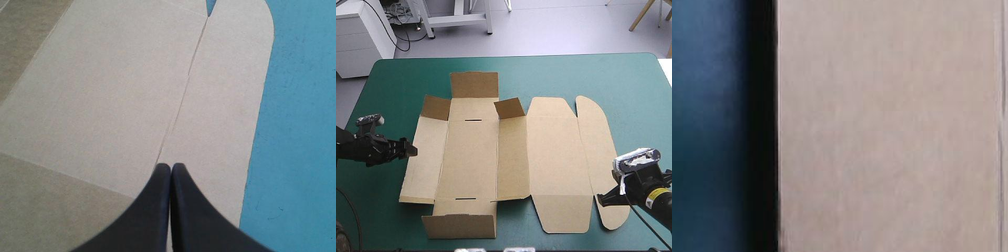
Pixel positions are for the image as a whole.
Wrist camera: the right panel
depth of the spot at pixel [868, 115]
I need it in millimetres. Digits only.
222
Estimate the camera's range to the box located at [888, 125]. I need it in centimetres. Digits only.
22.5
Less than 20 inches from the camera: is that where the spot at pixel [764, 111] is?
Yes.
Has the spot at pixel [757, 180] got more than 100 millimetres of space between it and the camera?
Yes.
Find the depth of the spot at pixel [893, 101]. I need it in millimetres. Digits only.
225
